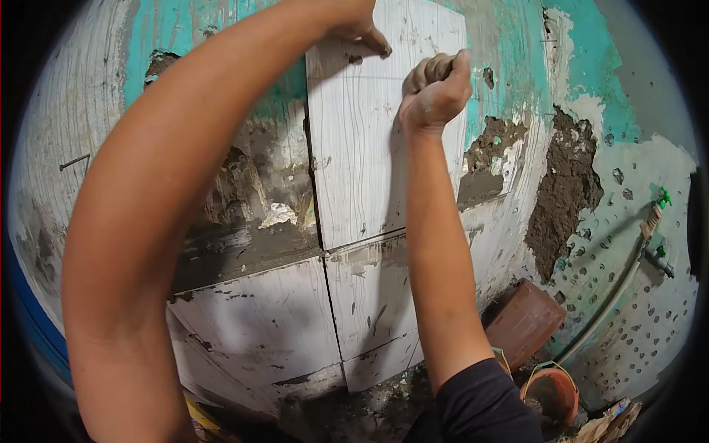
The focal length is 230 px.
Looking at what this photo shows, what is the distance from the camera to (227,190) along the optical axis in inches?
8.91

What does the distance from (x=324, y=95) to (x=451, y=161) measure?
22.5cm

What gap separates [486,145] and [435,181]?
10.17 inches

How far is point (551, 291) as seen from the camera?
1.967 feet

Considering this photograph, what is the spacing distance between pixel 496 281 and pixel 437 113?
88.3 centimetres

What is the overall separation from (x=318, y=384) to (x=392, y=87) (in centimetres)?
76.3

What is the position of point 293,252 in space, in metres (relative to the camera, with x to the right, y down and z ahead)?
(-0.086, 0.038, 0.302)

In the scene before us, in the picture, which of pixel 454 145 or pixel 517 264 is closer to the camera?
pixel 454 145

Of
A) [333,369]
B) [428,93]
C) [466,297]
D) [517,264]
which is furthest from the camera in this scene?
[517,264]

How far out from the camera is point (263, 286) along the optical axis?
0.947 feet

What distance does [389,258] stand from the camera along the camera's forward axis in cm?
37.1

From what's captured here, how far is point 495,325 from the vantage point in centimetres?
77.3

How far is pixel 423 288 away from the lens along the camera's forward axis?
0.27 m

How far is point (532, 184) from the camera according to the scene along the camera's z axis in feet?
1.91

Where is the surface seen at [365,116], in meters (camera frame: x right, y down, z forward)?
(0.010, -0.124, 0.242)

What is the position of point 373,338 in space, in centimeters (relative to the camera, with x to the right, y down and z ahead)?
(4.1, 26.8, 48.7)

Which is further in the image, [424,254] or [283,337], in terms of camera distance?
[283,337]

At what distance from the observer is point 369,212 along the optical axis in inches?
12.20

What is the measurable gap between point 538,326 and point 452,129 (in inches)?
32.66

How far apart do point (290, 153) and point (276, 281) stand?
0.17 meters

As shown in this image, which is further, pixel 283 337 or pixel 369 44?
pixel 283 337

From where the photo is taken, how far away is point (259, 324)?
318 mm

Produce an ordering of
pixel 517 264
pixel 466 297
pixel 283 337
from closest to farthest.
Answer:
pixel 466 297, pixel 283 337, pixel 517 264
